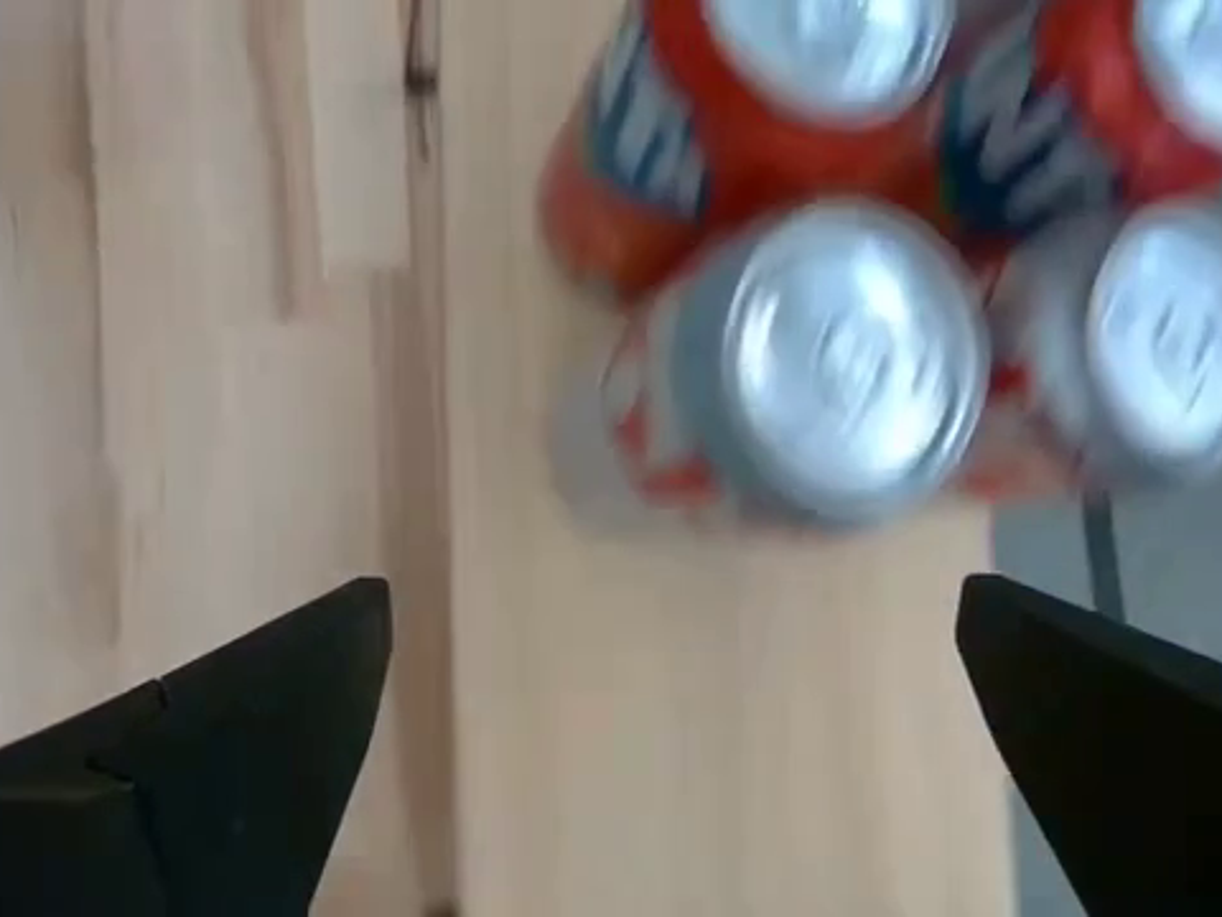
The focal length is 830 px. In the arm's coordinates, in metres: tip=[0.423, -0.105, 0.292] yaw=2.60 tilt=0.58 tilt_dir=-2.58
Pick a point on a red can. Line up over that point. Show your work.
Red can: at (1113, 105)
Going straight down, the gripper lands at: (505, 596)
Offset right in the image ≈ 0.117 m
Offset up in the image ≈ 0.110 m
Image right, in the arm's axes = (cos(yaw), sin(yaw)) = (cos(2.60), sin(2.60)) = (-0.857, 0.516)
Image up, in the arm's axes = (-sin(yaw), cos(yaw)) = (-0.516, -0.857)
Move = offset right * image right + offset up * image up = 0.117 * (-0.857, 0.516) + 0.110 * (-0.516, -0.857) = (-0.157, -0.034) m
Target = tip + move = (0.423, -0.105) + (-0.157, -0.034) = (0.266, -0.139) m
Length of the move = sqrt((-0.157)^2 + (-0.034)^2) = 0.161 m
Lined up before moving (within 0.02 m)? 0.161 >= 0.02, so no
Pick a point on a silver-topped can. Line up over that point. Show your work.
Silver-topped can: at (1136, 317)
Going straight down, the gripper lands at: (505, 596)
Offset right in the image ≈ 0.115 m
Offset up in the image ≈ 0.060 m
Image right, in the arm's axes = (cos(yaw), sin(yaw)) = (cos(2.60), sin(2.60)) = (-0.857, 0.516)
Image up, in the arm's axes = (-sin(yaw), cos(yaw)) = (-0.516, -0.857)
Move = offset right * image right + offset up * image up = 0.115 * (-0.857, 0.516) + 0.060 * (-0.516, -0.857) = (-0.130, 0.008) m
Target = tip + move = (0.423, -0.105) + (-0.130, 0.008) = (0.293, -0.097) m
Length of the move = sqrt((-0.130)^2 + 0.008^2) = 0.130 m
Lined up before moving (within 0.02 m)? 0.130 >= 0.02, so no
